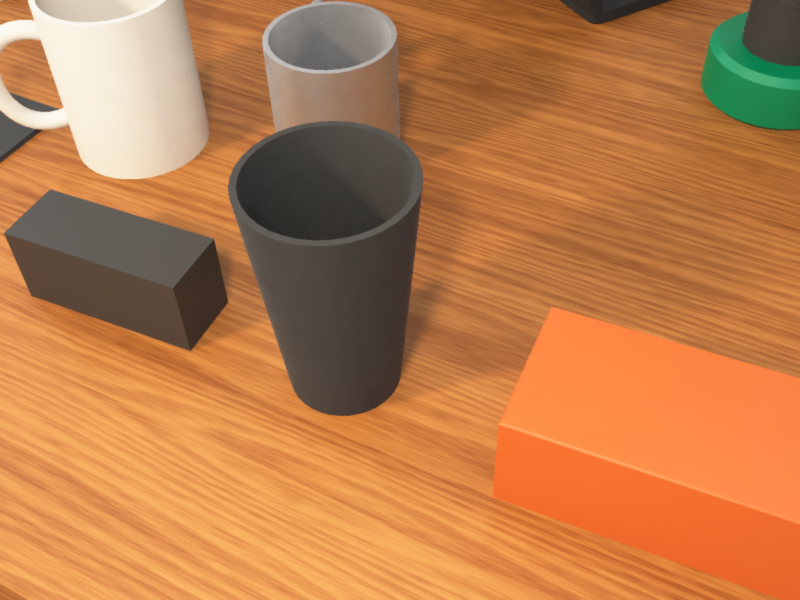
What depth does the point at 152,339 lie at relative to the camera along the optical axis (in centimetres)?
46.3

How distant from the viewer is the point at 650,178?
53.6cm

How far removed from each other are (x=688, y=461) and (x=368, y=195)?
0.545 feet

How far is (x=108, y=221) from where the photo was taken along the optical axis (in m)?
0.46

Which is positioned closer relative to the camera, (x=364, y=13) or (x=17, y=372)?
(x=17, y=372)

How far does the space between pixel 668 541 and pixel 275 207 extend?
204 mm

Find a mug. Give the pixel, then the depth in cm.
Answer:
(333, 48), 54.5 cm

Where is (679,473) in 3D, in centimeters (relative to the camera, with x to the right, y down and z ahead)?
(10.0, 6.2, 34.3)

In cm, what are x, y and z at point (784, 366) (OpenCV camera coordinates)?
(17.7, 3.1, 44.1)

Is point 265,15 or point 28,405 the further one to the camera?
point 265,15

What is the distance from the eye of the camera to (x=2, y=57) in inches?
25.16

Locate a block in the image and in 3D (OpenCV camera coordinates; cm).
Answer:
[119, 268], at (-12.7, -1.4, 43.5)

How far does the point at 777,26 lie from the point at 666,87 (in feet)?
0.26

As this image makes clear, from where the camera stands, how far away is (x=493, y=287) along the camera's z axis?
48.1cm

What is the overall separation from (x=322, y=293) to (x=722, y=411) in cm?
15.6

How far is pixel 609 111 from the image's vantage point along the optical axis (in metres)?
0.58

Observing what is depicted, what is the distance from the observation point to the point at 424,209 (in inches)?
20.59

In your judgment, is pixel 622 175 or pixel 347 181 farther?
pixel 622 175

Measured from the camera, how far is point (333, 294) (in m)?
0.36
